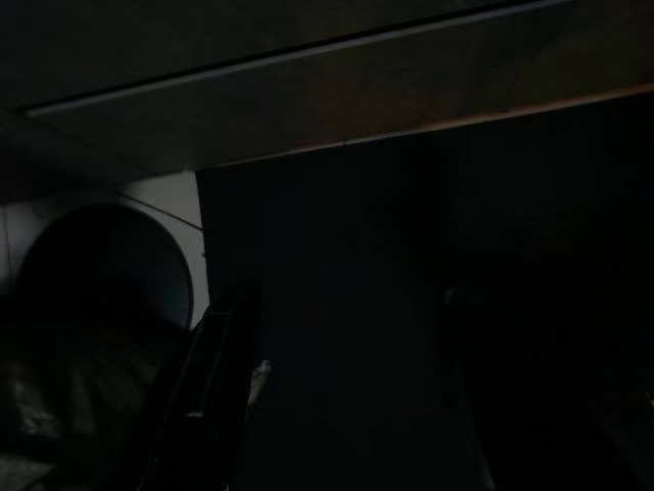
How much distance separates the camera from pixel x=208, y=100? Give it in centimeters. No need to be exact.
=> around 40 centimeters
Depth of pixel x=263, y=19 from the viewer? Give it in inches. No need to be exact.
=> around 11 inches
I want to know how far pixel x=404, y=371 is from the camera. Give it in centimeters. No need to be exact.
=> around 66 centimeters
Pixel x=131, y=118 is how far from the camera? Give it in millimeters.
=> around 410 millimeters
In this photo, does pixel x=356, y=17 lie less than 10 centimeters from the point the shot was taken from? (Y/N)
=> N
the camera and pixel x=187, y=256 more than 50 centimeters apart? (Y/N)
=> Y
